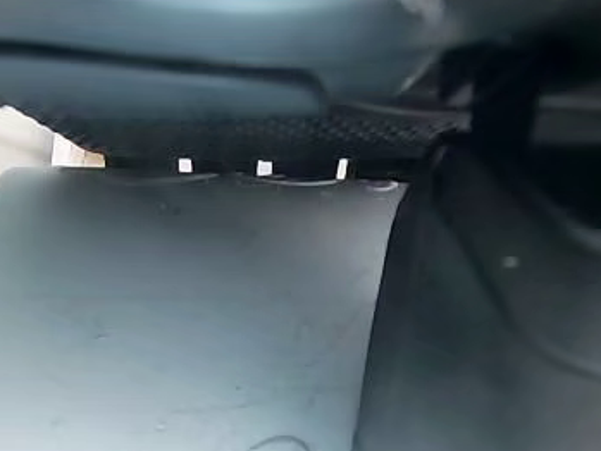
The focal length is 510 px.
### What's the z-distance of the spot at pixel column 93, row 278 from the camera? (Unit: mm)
71 millimetres

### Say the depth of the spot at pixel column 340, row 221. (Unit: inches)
3.1 inches

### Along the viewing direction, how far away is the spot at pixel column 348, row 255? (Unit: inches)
3.0 inches

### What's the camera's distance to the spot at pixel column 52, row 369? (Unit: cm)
6.8 centimetres

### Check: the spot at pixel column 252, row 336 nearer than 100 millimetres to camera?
Yes

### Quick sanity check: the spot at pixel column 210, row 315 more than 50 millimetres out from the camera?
Yes

